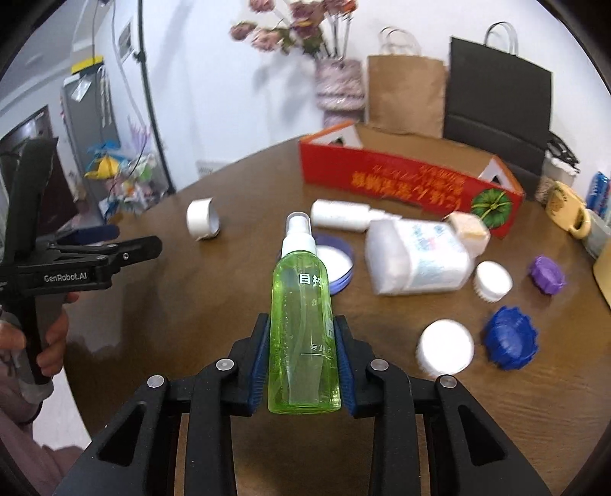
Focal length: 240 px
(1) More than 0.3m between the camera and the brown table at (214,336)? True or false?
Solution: false
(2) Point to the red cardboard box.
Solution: (405,179)
